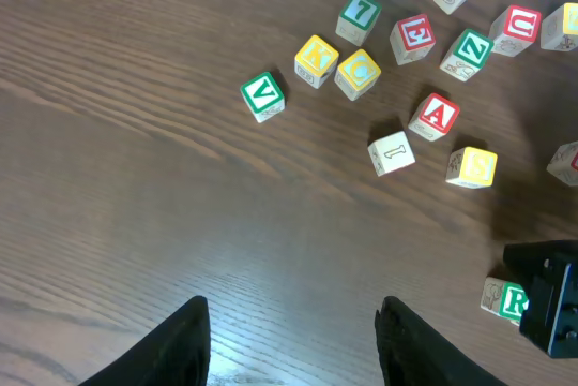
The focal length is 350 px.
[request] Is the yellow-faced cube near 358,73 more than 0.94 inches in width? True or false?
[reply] true
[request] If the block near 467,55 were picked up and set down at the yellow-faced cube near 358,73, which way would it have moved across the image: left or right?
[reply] left
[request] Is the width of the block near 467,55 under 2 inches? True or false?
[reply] true
